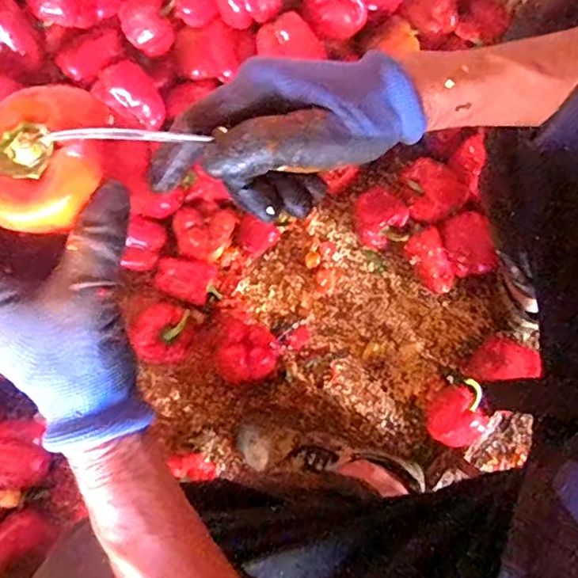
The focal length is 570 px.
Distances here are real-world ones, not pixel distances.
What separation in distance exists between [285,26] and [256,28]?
0.042m

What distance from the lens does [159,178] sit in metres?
0.337

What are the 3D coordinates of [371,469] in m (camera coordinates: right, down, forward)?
(0.101, 0.222, 0.704)

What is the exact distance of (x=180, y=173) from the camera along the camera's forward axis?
1.094 ft

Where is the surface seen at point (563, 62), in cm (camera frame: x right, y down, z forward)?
(15.8, -13.1, 33.0)

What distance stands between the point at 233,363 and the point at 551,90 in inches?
21.17

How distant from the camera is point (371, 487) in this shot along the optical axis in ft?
2.206

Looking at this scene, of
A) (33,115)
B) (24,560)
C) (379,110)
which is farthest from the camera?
(24,560)

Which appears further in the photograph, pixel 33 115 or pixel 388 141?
pixel 388 141

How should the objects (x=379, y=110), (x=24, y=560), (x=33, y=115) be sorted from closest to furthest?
(x=33, y=115), (x=379, y=110), (x=24, y=560)

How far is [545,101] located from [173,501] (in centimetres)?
31.3

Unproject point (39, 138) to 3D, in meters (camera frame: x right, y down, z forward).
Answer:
(-0.122, -0.073, 0.280)

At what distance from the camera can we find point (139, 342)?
0.795 m

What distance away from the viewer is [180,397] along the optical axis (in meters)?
0.834

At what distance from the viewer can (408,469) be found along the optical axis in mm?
737

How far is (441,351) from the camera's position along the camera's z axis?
843 mm

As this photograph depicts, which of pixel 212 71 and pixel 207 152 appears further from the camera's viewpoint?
pixel 212 71

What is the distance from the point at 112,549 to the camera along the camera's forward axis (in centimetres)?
29.5

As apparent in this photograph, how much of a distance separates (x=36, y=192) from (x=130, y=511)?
167mm

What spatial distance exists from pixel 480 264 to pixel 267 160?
59.4cm

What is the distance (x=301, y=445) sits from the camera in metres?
0.749

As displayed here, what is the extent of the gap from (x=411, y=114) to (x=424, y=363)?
0.566 metres

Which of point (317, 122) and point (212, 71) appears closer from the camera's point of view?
point (317, 122)
